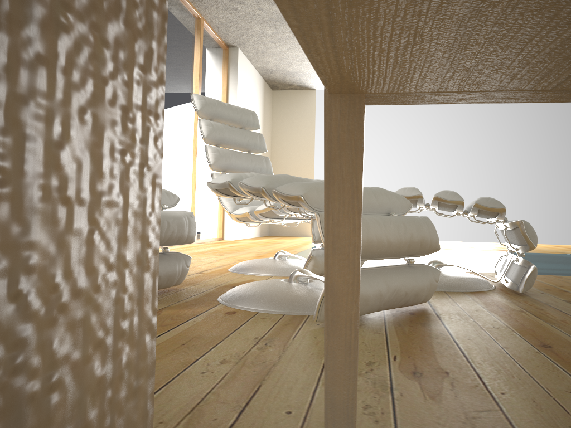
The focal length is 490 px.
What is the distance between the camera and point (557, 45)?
0.30 metres

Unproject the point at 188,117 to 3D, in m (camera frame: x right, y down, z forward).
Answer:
(-0.99, -0.83, 5.04)

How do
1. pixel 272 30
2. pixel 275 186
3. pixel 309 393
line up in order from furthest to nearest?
pixel 272 30
pixel 275 186
pixel 309 393

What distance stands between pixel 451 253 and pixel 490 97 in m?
4.48

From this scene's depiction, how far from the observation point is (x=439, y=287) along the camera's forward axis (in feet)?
6.71

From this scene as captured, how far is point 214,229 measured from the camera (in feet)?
19.5

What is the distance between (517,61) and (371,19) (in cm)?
13

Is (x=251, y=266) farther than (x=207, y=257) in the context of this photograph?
No

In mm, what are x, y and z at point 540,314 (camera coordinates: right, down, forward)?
(802, 363, 1554)

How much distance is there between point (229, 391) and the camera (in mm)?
795

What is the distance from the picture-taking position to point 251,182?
4.94 ft

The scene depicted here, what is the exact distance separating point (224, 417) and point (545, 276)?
2567 mm

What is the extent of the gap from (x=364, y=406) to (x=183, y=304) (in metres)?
0.94

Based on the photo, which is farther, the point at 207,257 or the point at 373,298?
the point at 207,257

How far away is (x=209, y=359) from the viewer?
3.18 feet

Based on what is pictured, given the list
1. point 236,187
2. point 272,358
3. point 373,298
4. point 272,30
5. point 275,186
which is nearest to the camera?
point 272,358

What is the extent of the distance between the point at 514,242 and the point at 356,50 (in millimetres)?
2013

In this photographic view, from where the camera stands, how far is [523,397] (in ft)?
2.64

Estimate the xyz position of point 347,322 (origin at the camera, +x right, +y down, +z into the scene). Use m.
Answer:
(0.05, 0.11, 0.44)

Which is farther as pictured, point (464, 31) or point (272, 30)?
point (272, 30)

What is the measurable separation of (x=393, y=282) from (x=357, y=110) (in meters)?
1.08

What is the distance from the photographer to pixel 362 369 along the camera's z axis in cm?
93

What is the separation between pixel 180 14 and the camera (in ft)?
15.8
